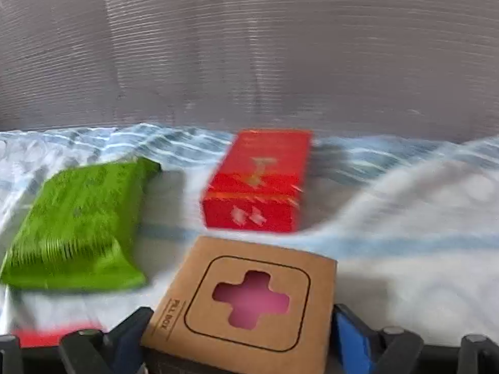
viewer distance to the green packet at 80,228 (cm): 19
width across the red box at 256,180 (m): 0.05
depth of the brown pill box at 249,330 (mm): 110
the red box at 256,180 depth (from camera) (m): 0.20
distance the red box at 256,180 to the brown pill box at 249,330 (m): 0.11
